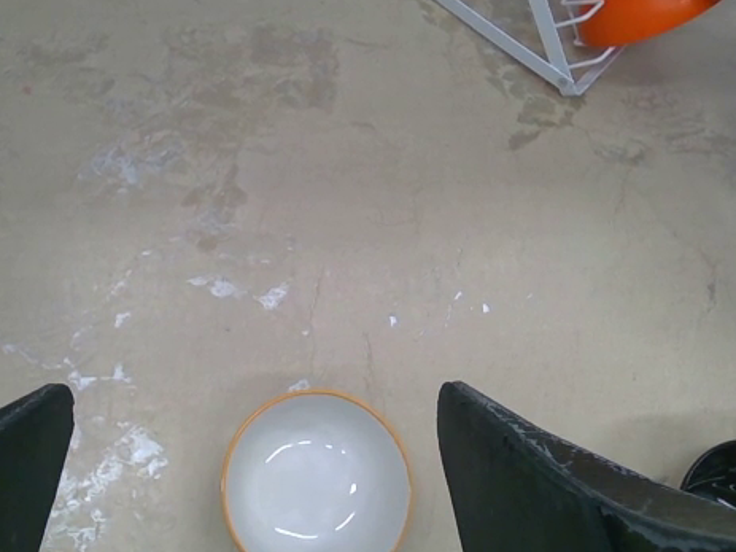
remaining TCP advance to the cream-white bowl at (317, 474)?
roughly 9.8cm
how far sideways is the cream-white bowl from the tool tip
2.8cm right
